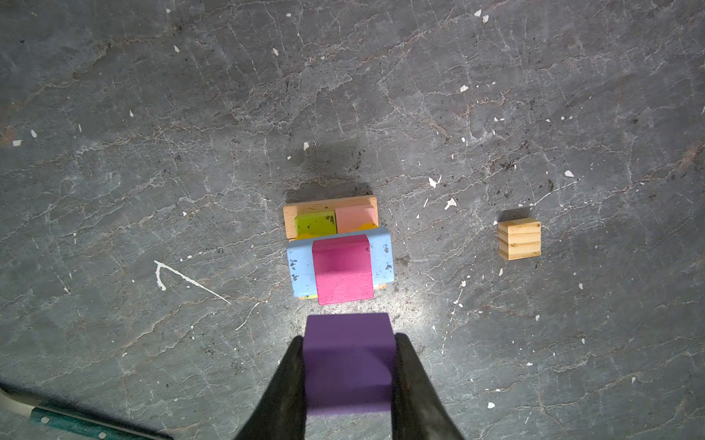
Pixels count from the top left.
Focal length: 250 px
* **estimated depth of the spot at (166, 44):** 7.2in
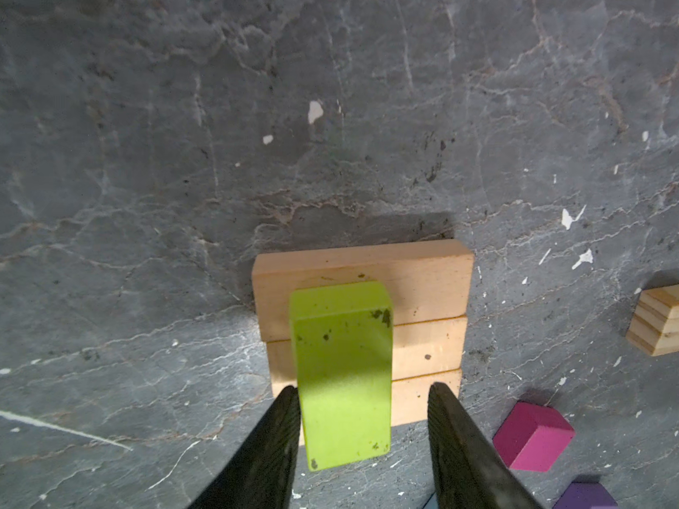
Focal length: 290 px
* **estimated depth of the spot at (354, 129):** 3.6in
